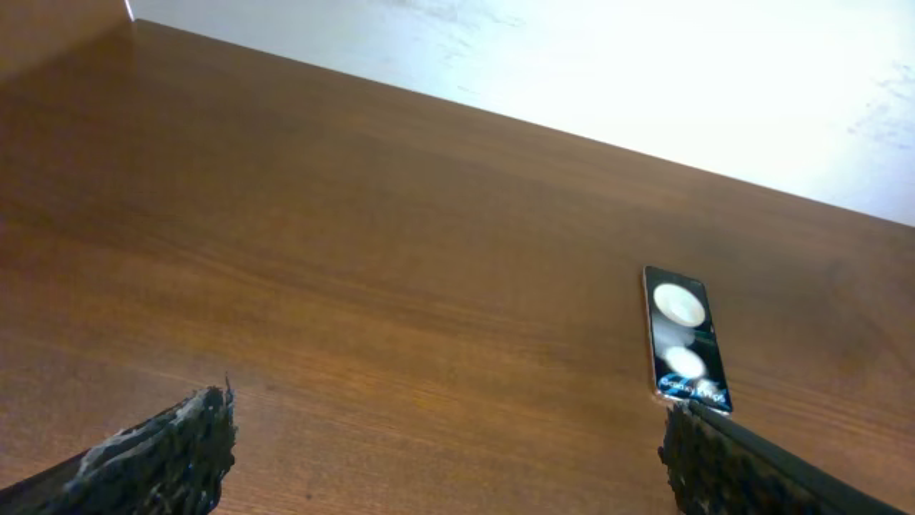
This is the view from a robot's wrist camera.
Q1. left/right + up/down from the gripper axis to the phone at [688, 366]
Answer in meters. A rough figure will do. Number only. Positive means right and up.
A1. +0.22, -0.21

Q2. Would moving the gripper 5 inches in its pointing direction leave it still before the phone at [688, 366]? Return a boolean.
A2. true

